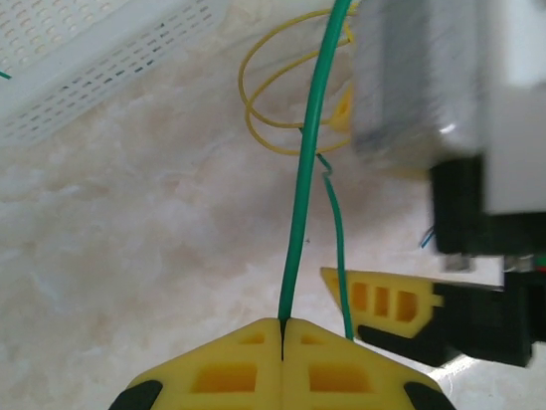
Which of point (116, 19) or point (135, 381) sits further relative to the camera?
point (116, 19)

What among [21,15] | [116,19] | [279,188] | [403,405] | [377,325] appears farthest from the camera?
[21,15]

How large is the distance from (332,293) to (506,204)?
113 millimetres

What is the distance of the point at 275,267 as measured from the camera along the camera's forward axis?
0.28 meters

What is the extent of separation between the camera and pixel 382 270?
270 mm

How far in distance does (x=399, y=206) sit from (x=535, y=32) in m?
0.22

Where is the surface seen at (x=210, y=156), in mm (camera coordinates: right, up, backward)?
(-47, 36, -295)

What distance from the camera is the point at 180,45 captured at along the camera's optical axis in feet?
0.95

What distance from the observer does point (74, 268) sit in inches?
11.67

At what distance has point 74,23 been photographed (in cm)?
31.6

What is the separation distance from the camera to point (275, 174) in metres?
0.29

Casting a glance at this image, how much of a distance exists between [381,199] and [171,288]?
16.4 cm

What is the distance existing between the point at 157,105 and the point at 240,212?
0.11m

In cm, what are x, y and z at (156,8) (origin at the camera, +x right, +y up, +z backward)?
(-6.0, 10.1, -19.9)

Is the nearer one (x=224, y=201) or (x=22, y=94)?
(x=22, y=94)

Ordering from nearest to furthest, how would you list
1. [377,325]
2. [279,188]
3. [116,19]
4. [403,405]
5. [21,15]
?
1. [403,405]
2. [377,325]
3. [116,19]
4. [279,188]
5. [21,15]

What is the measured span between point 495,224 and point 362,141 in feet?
0.10

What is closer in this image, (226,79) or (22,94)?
(22,94)

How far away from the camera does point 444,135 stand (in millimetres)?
60

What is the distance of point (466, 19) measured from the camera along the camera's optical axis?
6.1 centimetres

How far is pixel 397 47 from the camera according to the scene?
0.07 m

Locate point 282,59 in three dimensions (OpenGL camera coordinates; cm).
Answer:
(0.8, 11.2, -29.8)
